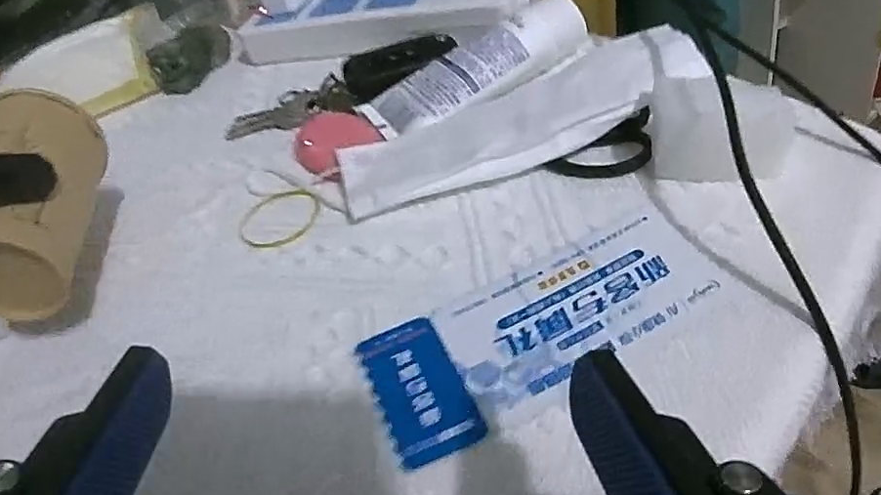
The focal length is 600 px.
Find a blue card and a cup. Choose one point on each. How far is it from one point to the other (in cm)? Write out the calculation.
Blue card: at (431, 412), depth ≈ 17.6 cm
Cup: at (13, 258), depth ≈ 20.6 cm
Difference in the image plane ≈ 16.5 cm
Depth difference = 20.6 - 17.6 = 3.0 cm
Total distance = sqrt(difference in the image plane^2 + depth difference^2) = sqrt(16.5^2 + 3.0^2) = 16.8 cm
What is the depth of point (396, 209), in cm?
25.4
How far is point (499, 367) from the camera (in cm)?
18.2
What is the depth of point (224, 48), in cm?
43.2
